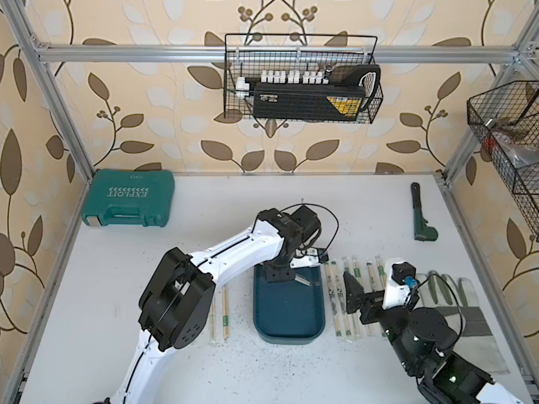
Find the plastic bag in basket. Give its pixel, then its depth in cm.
(520, 153), 74.6 cm
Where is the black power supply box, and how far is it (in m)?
(273, 101), 0.850 m
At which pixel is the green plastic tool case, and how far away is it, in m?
(143, 198), 1.110 m
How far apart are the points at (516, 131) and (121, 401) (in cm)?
101.2
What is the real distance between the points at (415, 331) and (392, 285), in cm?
9.4
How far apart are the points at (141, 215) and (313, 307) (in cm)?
53.3
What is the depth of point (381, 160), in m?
1.223
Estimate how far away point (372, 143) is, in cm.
117.7
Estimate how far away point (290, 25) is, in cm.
89.4
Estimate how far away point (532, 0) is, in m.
0.851
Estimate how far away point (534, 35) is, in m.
0.876
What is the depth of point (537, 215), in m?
0.647
